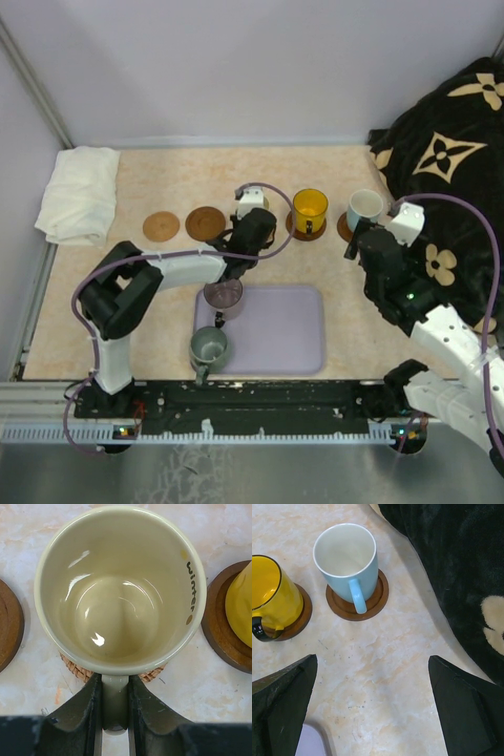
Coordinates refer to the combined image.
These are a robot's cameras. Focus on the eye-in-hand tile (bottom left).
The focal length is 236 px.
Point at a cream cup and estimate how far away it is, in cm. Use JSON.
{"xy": [118, 592], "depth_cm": 14.0}
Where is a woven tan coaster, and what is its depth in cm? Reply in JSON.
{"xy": [77, 671], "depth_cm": 20.4}
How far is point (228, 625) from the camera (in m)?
0.207
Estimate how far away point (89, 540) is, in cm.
11.7
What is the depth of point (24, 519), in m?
0.238
